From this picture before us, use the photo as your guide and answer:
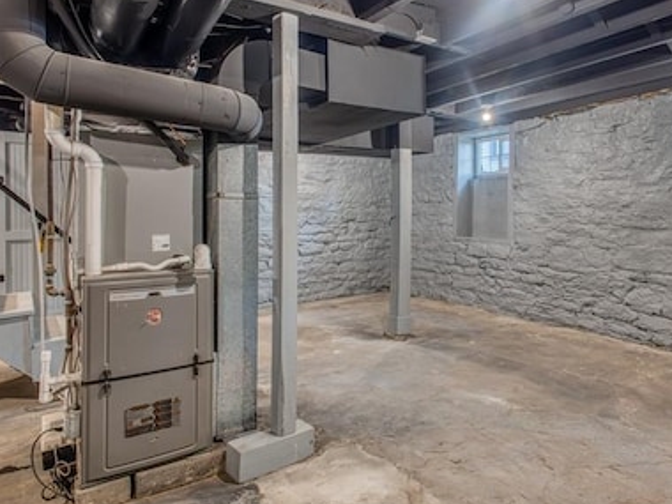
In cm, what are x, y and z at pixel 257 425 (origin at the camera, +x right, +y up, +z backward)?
(-39, -90, -267)

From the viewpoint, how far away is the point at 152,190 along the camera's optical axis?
87.5 inches

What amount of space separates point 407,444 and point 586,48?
8.66 ft

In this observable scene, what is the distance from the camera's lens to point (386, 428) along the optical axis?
2.68 m

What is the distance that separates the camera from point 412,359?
3873 millimetres

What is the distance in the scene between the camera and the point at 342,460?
235cm

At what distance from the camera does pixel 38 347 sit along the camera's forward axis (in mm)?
3191

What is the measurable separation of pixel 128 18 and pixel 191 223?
918mm

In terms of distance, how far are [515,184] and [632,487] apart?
3.62 m

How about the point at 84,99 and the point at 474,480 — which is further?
the point at 474,480

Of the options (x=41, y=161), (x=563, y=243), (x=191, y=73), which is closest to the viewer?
(x=191, y=73)

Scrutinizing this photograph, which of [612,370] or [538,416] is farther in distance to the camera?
[612,370]

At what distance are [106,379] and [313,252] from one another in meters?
4.38

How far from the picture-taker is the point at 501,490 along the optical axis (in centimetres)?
205

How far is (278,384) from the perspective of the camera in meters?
2.34

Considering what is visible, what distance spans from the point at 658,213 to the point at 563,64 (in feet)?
5.55

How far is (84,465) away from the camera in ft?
6.75

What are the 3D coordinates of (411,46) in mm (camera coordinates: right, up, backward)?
(475, 1276, -2848)

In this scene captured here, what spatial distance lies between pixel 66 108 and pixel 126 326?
887 millimetres

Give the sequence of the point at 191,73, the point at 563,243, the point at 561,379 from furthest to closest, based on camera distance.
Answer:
the point at 563,243, the point at 561,379, the point at 191,73

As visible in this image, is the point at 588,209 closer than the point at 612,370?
No

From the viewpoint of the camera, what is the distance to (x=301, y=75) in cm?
248

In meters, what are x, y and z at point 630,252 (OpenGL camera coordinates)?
(2.63, 0.00, -4.05)
